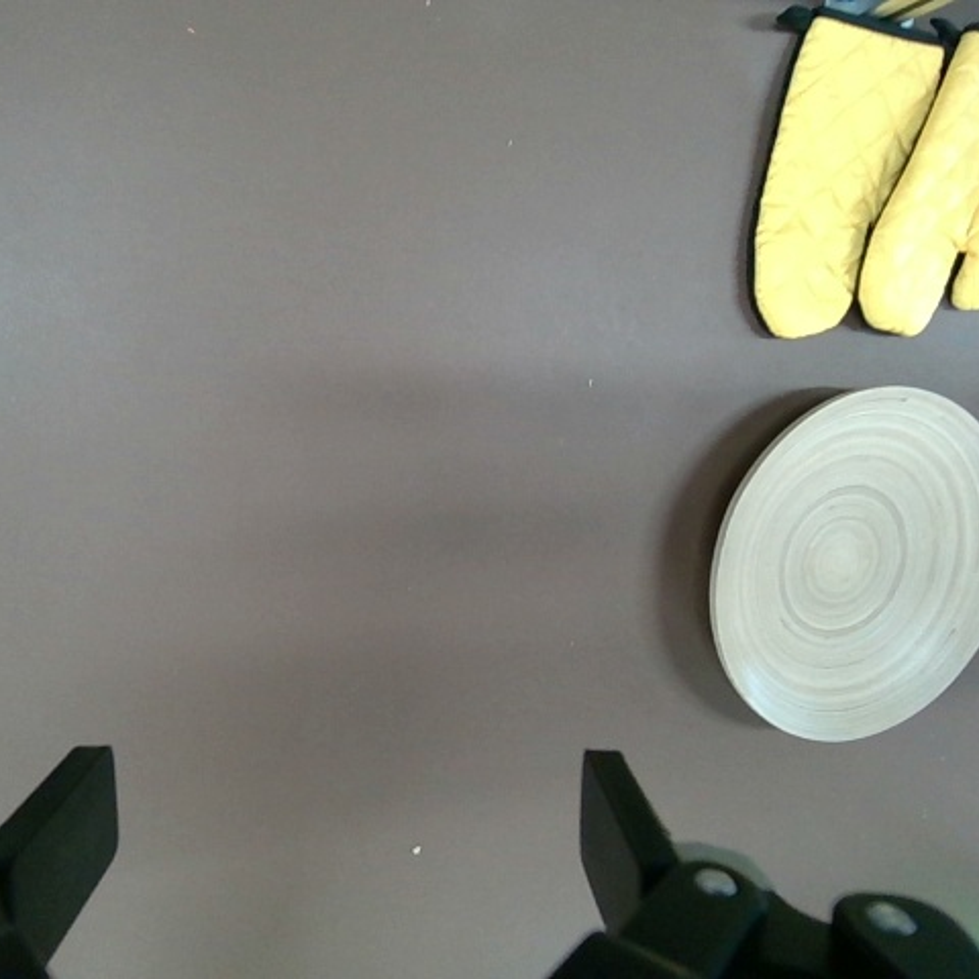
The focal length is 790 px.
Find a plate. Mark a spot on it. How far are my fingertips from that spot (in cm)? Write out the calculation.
Where the fingertips would meet: pixel (348, 797), depth: about 16.4 cm
Plate: pixel (869, 531), depth: about 65.9 cm
Ahead = object depth - fingertip depth = 65.9 - 16.4 = 49.5 cm
Right of the fingertips: about 40.6 cm
Down from the fingertips: about -3.5 cm
Total distance = sqrt(ahead^2 + right^2 + down^2) = sqrt(49.5^2 + 40.6^2 + (-3.5)^2) = 64.1 cm
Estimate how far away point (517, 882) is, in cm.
66.4
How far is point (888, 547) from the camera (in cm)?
66.4
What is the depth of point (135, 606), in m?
0.54
